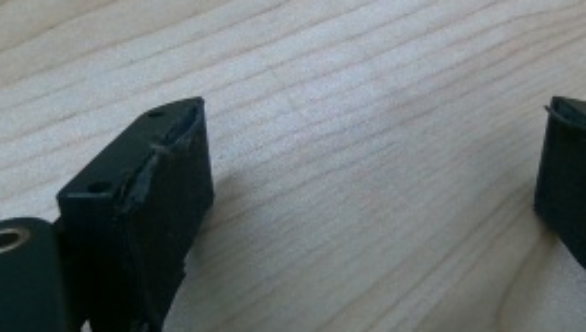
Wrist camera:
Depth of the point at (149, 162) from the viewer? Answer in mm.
73

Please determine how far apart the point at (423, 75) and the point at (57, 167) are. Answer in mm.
85

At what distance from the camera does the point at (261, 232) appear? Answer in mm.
103

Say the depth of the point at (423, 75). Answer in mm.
114

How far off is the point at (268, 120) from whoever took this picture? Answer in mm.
113

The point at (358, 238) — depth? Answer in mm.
100

